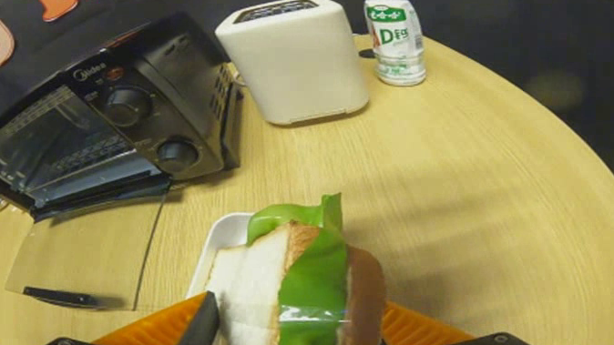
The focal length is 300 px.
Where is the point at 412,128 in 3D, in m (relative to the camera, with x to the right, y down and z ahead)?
(0.106, -0.052, 0.286)

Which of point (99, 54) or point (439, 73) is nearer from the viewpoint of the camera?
point (99, 54)

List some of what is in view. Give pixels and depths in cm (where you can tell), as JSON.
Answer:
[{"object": "black toaster oven", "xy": [111, 117], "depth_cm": 18.8}, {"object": "green cap", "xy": [315, 283]}, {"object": "white pop-up toaster", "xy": [295, 58], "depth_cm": 26.0}, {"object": "white plate", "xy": [223, 240]}, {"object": "wooden table", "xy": [494, 204], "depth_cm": 20.9}]

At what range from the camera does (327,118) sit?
0.318 meters

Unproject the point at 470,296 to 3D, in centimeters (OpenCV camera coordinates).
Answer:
(11.5, 9.3, 16.6)

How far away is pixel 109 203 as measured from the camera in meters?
0.283

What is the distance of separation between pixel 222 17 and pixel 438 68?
0.539 meters

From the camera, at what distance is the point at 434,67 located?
1.196 ft

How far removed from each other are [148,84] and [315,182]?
164 millimetres

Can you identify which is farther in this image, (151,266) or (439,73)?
(439,73)

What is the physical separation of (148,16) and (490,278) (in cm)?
85.9

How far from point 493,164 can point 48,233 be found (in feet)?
1.848

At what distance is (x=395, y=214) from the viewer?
0.223 meters

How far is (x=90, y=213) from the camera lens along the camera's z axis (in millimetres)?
295

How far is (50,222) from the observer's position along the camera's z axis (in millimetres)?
320

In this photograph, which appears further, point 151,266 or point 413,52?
point 413,52

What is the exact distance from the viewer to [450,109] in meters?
0.297

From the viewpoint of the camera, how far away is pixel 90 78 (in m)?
0.163
